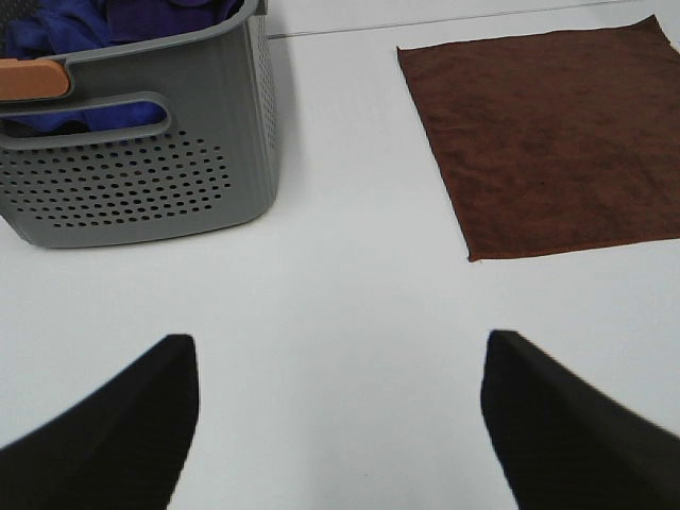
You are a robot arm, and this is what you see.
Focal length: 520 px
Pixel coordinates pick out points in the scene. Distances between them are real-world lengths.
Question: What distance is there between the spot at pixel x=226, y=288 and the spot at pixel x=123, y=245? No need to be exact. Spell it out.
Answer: Eleven centimetres.

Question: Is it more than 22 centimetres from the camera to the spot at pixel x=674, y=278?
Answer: Yes.

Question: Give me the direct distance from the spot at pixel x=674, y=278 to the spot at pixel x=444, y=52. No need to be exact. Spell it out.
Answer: Thirty-seven centimetres.

